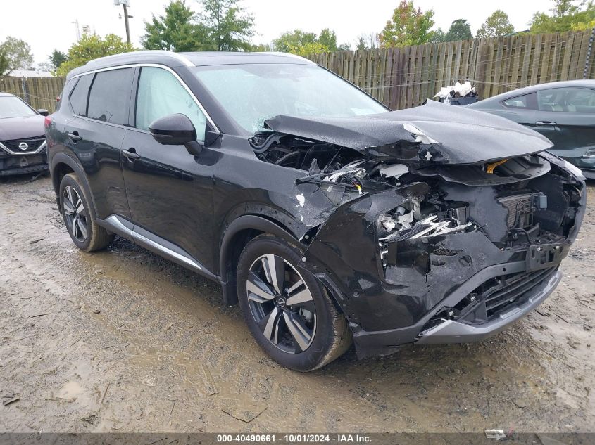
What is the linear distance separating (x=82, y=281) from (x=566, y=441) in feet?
13.1

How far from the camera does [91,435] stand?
245 centimetres

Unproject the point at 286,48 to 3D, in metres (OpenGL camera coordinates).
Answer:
(-1.50, 23.18, -61.06)

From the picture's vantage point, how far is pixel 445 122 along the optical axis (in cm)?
285

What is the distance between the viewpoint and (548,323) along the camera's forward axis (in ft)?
10.9

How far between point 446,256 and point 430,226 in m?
0.17

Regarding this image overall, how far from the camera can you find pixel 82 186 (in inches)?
179

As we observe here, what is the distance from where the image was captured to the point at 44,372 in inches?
118

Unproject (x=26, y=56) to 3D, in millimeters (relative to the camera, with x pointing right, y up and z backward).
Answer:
(-44892, 27518, -76188)

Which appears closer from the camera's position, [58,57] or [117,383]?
[117,383]

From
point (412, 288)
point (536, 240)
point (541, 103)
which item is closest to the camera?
point (412, 288)

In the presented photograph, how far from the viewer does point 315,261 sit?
2.41 meters

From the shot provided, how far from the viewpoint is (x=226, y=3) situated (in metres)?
35.0

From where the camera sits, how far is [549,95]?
6824 millimetres

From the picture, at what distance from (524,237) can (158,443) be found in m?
2.23

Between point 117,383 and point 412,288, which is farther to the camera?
point 117,383

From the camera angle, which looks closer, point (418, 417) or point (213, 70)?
point (418, 417)

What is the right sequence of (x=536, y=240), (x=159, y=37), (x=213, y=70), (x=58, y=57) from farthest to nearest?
(x=58, y=57), (x=159, y=37), (x=213, y=70), (x=536, y=240)

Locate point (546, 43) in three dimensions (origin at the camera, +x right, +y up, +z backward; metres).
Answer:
(5.40, 3.89, -10.00)

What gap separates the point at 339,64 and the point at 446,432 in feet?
37.1

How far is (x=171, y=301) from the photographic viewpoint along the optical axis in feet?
12.7

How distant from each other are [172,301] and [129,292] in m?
0.49

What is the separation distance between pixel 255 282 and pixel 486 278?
1.36 meters
